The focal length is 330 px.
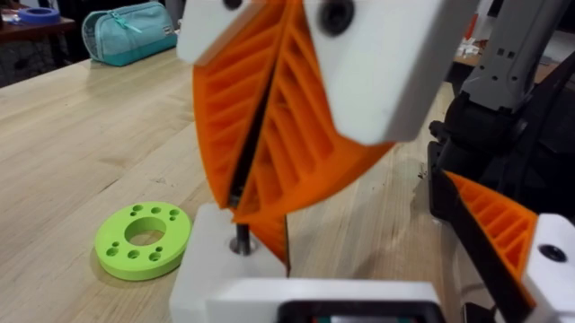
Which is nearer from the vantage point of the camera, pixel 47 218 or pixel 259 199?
pixel 259 199

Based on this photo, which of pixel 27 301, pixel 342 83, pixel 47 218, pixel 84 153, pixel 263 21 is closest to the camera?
pixel 342 83

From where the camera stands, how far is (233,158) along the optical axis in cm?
13.8

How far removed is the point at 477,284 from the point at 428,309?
31.5 cm

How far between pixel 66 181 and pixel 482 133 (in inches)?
20.22

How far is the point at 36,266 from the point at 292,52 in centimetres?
32.1

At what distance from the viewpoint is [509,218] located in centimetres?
18.3

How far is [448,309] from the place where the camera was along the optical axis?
31.9 cm

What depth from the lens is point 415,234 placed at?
0.397m

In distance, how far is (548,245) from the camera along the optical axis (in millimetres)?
170

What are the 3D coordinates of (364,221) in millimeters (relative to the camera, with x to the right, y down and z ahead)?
(98, 70, 403)

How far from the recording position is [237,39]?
0.128 m

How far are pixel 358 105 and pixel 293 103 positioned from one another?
3.0 cm

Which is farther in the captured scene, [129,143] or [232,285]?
[129,143]

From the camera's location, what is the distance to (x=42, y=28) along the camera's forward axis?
4.301ft

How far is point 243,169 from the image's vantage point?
14.0 cm

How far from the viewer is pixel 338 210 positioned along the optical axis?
0.412 m

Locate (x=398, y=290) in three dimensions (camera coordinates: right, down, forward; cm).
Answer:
(3.4, 3.7, 9.7)

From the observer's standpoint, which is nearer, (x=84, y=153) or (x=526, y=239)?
(x=526, y=239)

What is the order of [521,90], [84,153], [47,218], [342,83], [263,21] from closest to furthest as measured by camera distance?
[342,83], [263,21], [47,218], [521,90], [84,153]

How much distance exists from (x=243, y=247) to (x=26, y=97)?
582 millimetres

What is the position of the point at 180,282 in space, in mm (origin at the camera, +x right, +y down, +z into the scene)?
(-37, 41, 115)

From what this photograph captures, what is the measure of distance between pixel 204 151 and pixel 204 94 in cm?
2.4
